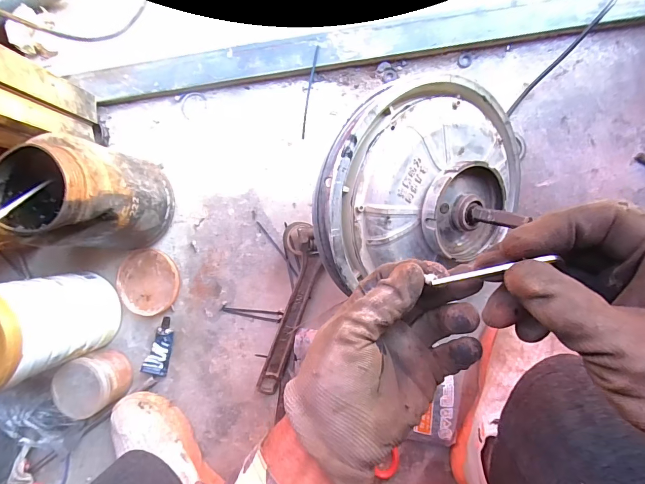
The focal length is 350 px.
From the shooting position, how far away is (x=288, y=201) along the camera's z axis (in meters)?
0.520

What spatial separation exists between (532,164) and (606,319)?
1.225 feet

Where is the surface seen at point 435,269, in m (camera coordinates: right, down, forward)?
(0.073, 0.018, 0.227)

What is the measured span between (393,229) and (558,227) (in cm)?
16.4

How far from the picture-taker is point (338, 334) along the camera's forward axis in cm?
21.8

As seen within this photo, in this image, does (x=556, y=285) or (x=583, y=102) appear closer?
(x=556, y=285)

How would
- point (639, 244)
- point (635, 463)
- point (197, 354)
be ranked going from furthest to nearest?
point (197, 354) > point (635, 463) > point (639, 244)

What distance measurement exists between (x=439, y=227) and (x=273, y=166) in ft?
0.887

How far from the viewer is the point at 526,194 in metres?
0.473

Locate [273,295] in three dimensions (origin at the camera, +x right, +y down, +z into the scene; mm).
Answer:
(-73, 80, 528)

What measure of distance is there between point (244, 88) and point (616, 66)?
1.624ft

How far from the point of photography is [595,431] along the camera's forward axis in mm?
254

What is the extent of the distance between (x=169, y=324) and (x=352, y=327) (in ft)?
1.364

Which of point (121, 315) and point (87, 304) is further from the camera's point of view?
point (121, 315)

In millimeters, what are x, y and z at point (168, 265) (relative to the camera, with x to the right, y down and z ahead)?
(-234, 36, 538)

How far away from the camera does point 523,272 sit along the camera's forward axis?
182 mm

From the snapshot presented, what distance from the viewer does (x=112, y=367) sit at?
52.9cm

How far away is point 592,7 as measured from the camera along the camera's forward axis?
43.8cm

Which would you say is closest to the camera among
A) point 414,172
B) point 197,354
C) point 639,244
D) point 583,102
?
point 639,244

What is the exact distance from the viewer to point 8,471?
21.61 inches

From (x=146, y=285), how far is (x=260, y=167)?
0.255 m

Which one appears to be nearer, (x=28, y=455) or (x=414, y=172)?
(x=414, y=172)

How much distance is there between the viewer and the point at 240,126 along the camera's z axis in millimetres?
526
